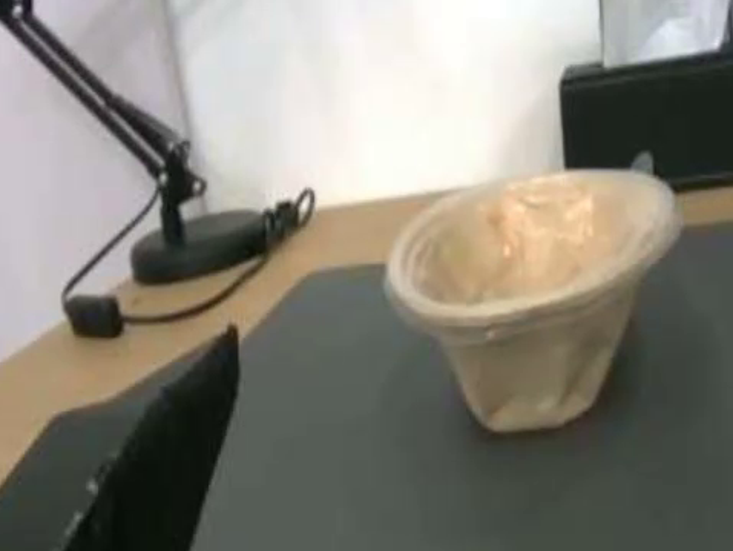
Of pixel (394,65) and pixel (629,450), which lies nearer to the camera? Tell me briefly.
=> Pixel (629,450), I think.
How far into the scene is pixel (489,471), counting from the camera, in centimeters? No need to be exact. Tell me briefly.
=> 35 cm, roughly.
Find the distance between pixel (82,8) and the camera. Report lengths in centimeters. No need to be exact. Tell me briefly.
=> Somewhere near 98 cm.
